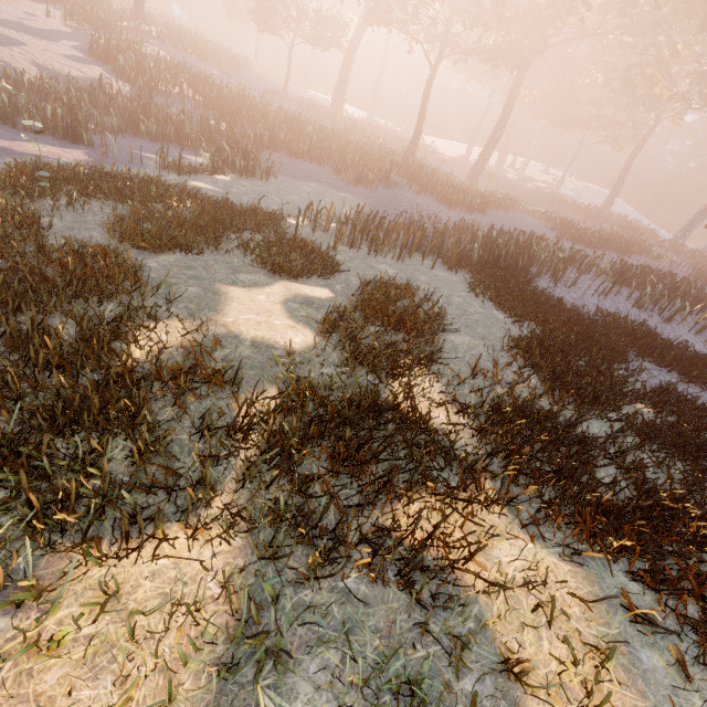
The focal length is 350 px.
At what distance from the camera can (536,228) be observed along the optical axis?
1147 inches

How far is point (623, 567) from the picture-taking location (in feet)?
13.8

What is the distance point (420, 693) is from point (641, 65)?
179 feet

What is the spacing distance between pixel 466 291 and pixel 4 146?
15.4m

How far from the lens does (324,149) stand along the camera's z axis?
2561 centimetres

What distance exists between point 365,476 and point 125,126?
2284 cm

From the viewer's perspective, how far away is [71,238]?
22.7 feet

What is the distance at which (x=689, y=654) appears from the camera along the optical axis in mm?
3562

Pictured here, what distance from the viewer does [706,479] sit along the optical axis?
5.81 m

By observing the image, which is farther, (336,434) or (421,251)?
(421,251)

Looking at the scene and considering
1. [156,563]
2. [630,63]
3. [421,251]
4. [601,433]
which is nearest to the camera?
[156,563]

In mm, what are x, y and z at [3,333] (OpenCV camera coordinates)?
(-4509, -264, 4559)

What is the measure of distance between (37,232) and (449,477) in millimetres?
9274

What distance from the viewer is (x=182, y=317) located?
612 cm

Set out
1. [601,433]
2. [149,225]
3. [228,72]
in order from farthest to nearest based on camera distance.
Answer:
[228,72] > [149,225] > [601,433]

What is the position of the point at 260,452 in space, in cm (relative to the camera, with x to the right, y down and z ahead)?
(-105, 111, 396)

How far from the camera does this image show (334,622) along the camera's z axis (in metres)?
3.03

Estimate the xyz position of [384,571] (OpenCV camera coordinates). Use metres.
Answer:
(0.31, 2.15, 3.49)

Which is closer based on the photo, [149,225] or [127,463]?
[127,463]

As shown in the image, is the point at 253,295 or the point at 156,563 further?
the point at 253,295

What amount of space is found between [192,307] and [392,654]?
5844 mm

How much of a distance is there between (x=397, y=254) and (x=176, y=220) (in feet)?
24.0

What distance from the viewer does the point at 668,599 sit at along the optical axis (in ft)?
12.7
